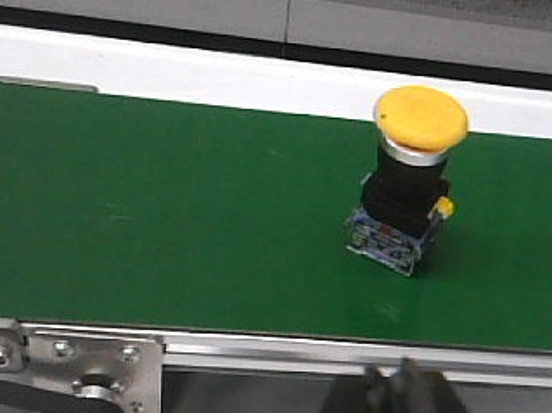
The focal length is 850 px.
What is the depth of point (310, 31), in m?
0.598
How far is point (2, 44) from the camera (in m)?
0.557
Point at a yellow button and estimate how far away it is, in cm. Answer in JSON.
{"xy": [419, 116], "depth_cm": 32.6}
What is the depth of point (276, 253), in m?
0.366
